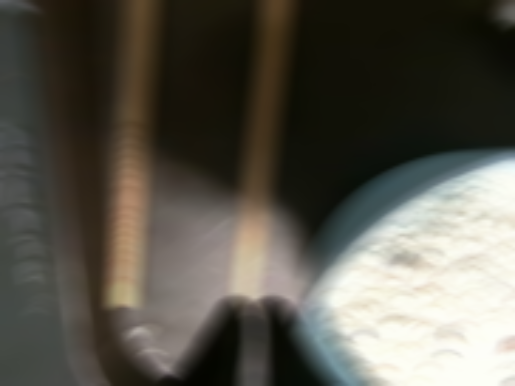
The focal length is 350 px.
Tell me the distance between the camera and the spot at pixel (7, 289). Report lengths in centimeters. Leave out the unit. 9.4
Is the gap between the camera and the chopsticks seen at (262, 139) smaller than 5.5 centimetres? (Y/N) N
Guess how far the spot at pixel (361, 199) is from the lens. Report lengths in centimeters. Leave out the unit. 11.6
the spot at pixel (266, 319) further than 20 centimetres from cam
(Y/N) N
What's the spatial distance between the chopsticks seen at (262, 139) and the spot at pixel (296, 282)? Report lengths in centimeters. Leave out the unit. 5.6
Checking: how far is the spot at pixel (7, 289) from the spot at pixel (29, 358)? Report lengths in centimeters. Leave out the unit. 2.9
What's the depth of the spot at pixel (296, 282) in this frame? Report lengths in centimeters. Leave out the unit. 13.4
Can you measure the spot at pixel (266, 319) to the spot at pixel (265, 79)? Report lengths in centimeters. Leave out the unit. 7.2
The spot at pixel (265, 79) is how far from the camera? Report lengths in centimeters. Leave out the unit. 11.1
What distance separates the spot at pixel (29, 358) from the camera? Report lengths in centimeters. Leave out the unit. 10.7
